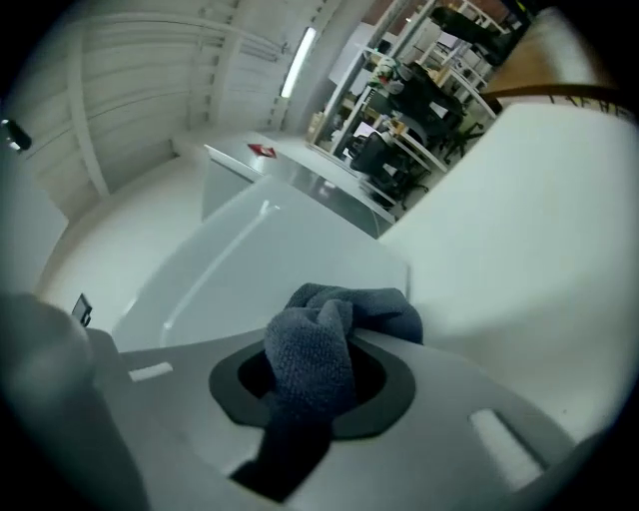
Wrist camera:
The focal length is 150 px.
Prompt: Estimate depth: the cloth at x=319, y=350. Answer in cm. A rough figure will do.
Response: Its depth is about 6 cm.

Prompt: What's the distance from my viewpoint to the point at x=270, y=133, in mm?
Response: 2274 mm, roughly.

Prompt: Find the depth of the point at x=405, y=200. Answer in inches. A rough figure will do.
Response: 72 in or so.

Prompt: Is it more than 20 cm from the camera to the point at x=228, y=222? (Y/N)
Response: N.

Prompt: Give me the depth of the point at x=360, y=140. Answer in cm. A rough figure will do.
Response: That's 143 cm.

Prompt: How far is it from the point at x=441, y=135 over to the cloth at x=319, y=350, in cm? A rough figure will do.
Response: Estimated: 181 cm.

